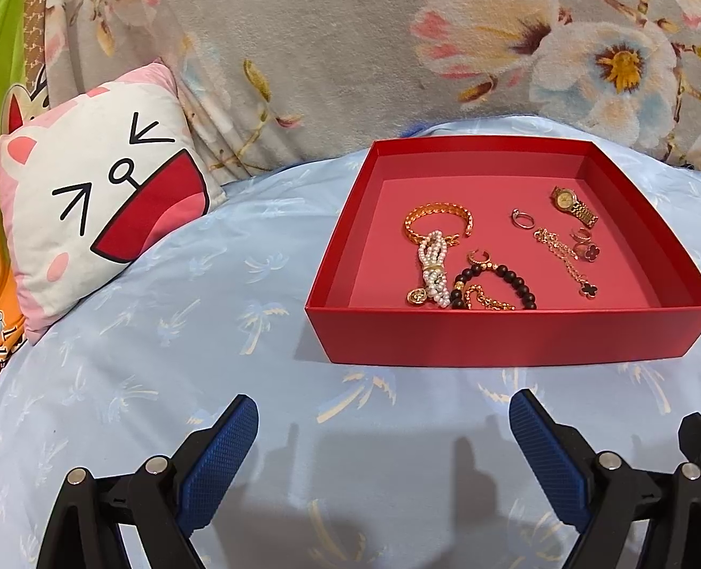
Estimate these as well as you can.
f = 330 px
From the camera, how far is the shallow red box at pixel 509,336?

Roughly 14.4 centimetres

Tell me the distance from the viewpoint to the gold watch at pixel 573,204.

Roughly 24.4 centimetres

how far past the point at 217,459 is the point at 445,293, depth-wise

Roughly 13.5 centimetres

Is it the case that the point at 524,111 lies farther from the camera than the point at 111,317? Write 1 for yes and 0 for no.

1

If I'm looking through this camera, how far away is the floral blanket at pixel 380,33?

Roughly 31.0 centimetres

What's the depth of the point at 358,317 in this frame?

Roughly 15.7 centimetres

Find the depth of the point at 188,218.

Roughly 40.4 centimetres

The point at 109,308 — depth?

Roughly 30.4 centimetres

